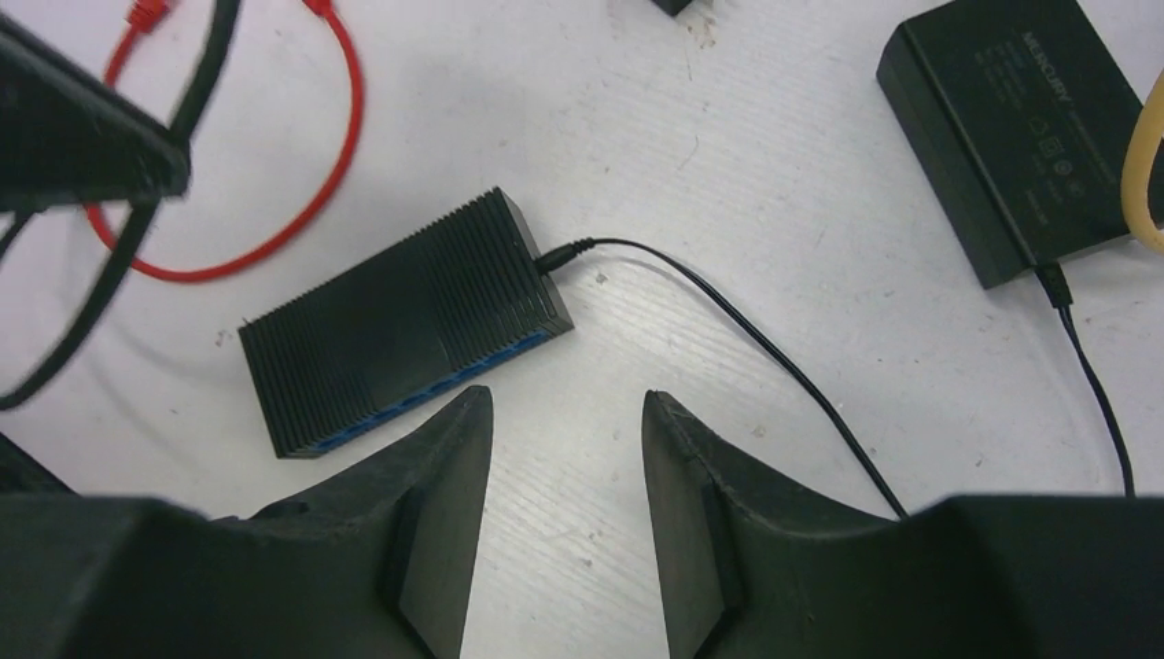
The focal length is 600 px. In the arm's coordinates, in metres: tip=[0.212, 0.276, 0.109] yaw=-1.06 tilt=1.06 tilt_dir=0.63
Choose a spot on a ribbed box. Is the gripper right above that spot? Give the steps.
Ribbed box: pixel (446, 305)
Where the gripper would land: (623, 416)
Error right in the image ~ -0.071 m
Error up in the image ~ 0.047 m
Image right, in the arm's axes = (cos(yaw), sin(yaw)) = (cos(-1.06), sin(-1.06)) = (0.489, -0.872)
Image up, in the arm's axes = (-sin(yaw), cos(yaw)) = (0.872, 0.489)
Move = error right * image right + error up * image up = -0.071 * (0.489, -0.872) + 0.047 * (0.872, 0.489) = (0.006, 0.085) m
New position = tip + move = (0.212, 0.276) + (0.006, 0.085) = (0.218, 0.361) m
Length of the move = sqrt(0.006**2 + 0.085**2) = 0.085 m
Lined up (within 0.02 m)? 0.085 >= 0.02, so no
